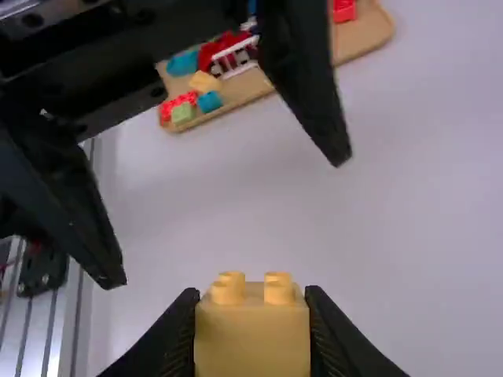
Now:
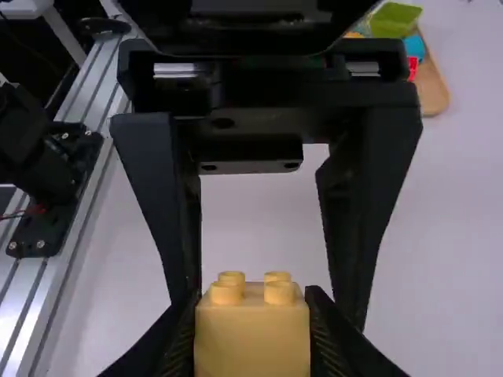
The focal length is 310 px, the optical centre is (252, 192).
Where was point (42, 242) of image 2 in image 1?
[46, 275]
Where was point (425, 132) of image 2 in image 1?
[378, 65]
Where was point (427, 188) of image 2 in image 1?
[391, 117]
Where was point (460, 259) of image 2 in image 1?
[438, 175]
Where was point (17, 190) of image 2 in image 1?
[13, 236]
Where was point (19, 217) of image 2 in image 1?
[20, 261]
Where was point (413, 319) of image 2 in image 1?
[405, 244]
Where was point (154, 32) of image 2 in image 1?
moved
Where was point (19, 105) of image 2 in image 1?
out of view
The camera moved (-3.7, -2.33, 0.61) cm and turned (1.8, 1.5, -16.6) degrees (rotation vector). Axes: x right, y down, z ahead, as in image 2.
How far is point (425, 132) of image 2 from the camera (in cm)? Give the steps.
Same point in image 1: (378, 65)
Lens distortion: small
Without the rotation = (378, 65) rotated by (-1.8, -1.5, 16.6) degrees = (396, 116)
Disparity in x = 396 − 425 = -29 px
Pixels from centre = 396 − 252 = 144 px
Depth = (focal length × move right − pixels from centre × move ahead) ÷ disparity = (310 × (-3.7) − 144 × 0.61) ÷ (-29) = (-1147 − 87.84) ÷ (-29) = -1234.84 ÷ (-29) = 42.6 cm
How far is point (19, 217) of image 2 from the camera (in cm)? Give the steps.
Same point in image 1: (20, 261)
Lens distortion: small
Without the rotation = (20, 261) rotated by (-1.8, -1.5, 16.6) degrees = (-6, 200)
Disparity in x = -6 − 19 = -25 px
Pixels from centre = -6 − 252 = -258 px
Depth = (focal length × move right − pixels from centre × move ahead) ÷ disparity = (310 × (-3.7) − (-258) × 0.61) ÷ (-25) = (-1147 − (-157.38)) ÷ (-25) = -989.62 ÷ (-25) = 39.6 cm
